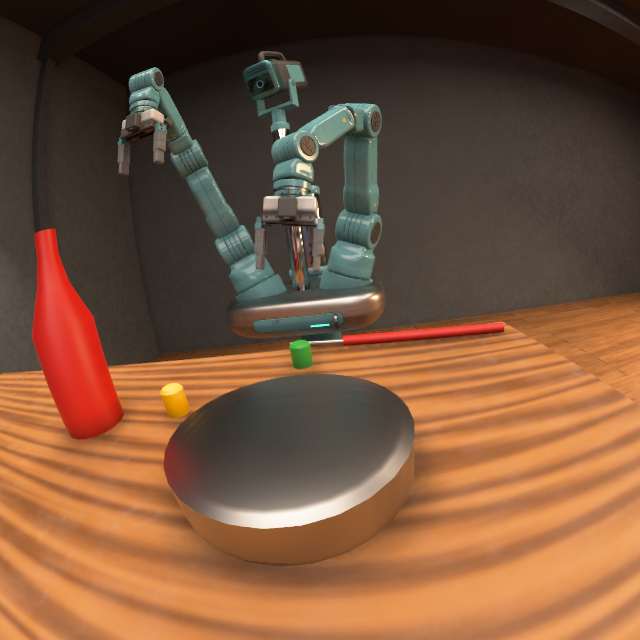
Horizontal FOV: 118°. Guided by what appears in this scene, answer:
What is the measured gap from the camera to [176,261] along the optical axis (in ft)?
11.143

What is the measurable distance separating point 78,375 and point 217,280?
3.225 meters

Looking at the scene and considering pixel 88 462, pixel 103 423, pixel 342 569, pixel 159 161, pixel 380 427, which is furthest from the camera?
pixel 159 161

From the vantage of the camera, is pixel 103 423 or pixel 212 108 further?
pixel 212 108

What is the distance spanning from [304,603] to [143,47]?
162.97 inches

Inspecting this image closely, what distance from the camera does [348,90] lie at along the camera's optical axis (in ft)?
9.306

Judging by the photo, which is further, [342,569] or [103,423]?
[103,423]

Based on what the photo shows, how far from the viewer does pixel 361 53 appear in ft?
8.818

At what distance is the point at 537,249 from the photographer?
3219 millimetres

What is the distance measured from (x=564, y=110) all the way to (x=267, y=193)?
429.7 centimetres

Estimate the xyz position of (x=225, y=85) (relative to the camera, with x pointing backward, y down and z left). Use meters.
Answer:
(-2.828, -2.770, 1.116)

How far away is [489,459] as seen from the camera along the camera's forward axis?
271 millimetres

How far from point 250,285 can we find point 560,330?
3184 millimetres

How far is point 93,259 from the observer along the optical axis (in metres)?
2.474

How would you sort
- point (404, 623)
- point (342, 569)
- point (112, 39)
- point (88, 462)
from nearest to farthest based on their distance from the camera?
point (404, 623)
point (342, 569)
point (88, 462)
point (112, 39)

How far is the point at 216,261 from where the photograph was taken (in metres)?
3.389

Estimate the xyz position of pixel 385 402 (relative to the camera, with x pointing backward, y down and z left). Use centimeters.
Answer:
(-31.6, 8.7, -6.9)

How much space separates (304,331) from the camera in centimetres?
86.3

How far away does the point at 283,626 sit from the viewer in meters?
0.138

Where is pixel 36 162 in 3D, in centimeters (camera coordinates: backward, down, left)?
(-153.9, -128.1, 230.5)

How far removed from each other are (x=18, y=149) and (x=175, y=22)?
1.928 m

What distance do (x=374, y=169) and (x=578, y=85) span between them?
16.779ft

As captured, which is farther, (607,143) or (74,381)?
(607,143)
